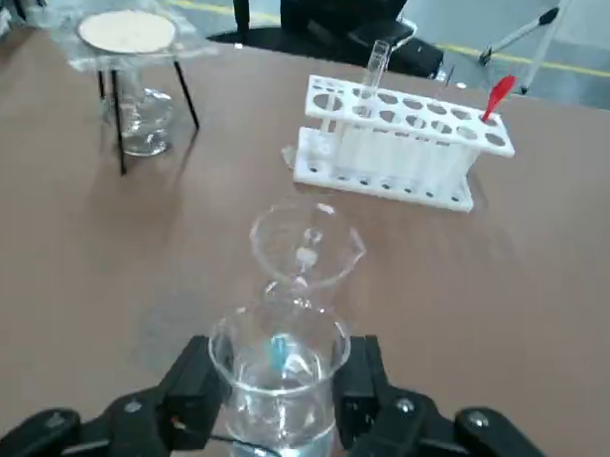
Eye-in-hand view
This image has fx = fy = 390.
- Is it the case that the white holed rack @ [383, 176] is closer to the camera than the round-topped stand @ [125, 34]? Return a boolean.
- False
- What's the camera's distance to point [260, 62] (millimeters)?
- 607 millimeters.
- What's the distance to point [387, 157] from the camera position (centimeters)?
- 44.5 centimeters.
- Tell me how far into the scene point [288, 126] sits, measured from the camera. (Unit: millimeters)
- 515 millimeters.
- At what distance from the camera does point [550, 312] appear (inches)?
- 15.4 inches.
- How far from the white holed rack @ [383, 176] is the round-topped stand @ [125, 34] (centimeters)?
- 30.8 centimeters.
